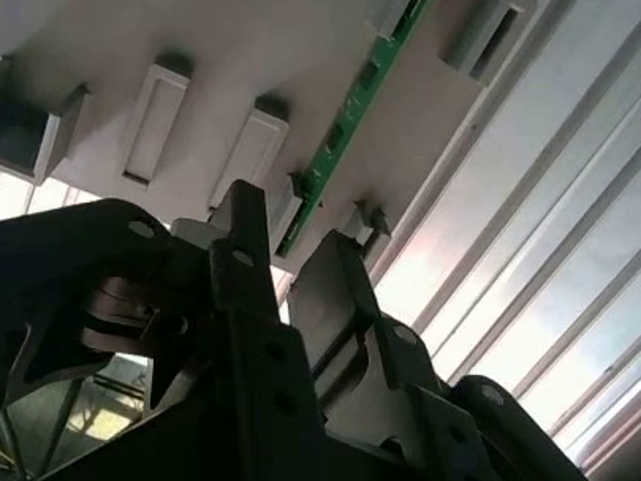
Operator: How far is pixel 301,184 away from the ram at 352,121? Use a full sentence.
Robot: Pixel 301,184 and the ram at 352,121 are 4.2 cm apart.
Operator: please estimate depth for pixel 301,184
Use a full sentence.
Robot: From the lens, pixel 301,184 is about 29.7 cm away.
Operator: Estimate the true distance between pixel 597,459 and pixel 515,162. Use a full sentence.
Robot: From pixel 597,459 to pixel 515,162 it is 22.2 cm.
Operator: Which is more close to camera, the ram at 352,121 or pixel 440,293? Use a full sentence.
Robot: Between the ram at 352,121 and pixel 440,293, the one more in the foreground is the ram at 352,121.
